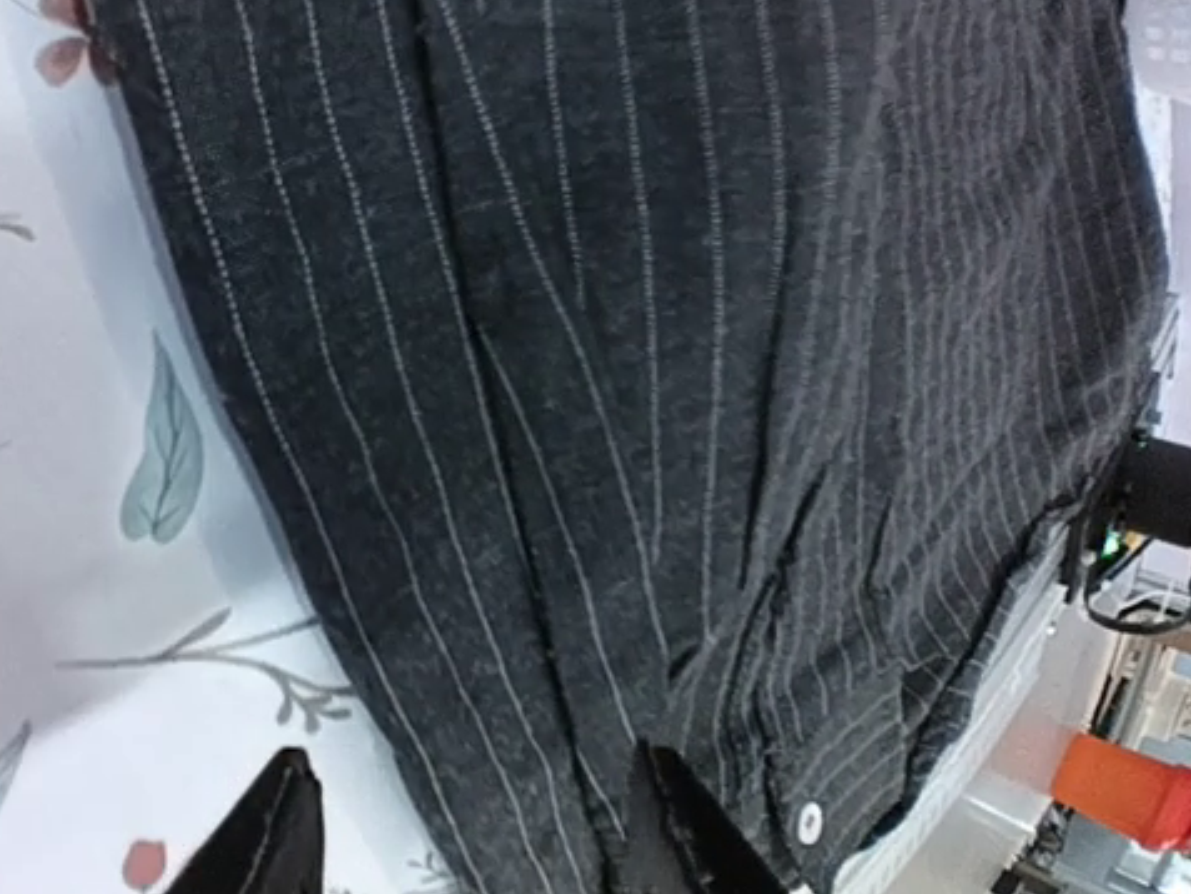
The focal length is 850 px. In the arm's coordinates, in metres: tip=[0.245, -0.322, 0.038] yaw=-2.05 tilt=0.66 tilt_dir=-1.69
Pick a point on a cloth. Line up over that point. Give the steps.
Cloth: pixel (650, 178)
Where the gripper would land: (357, 673)
Offset right in the picture ≈ 0.050 m
Offset up in the picture ≈ 0.069 m
Picture right, in the arm's axes = (cos(yaw), sin(yaw)) = (cos(-2.05), sin(-2.05)) = (-0.461, -0.887)
Picture up, in the arm's axes = (-sin(yaw), cos(yaw)) = (0.887, -0.461)
Move = offset right * picture right + offset up * picture up = 0.050 * (-0.461, -0.887) + 0.069 * (0.887, -0.461) = (0.038, -0.076) m
Goal = tip + move = (0.245, -0.322) + (0.038, -0.076) = (0.283, -0.398) m
Distance to move = sqrt(0.038^2 + (-0.076)^2) = 0.085 m
Lined up before moving (within 0.02 m)? 0.085 >= 0.02, so no
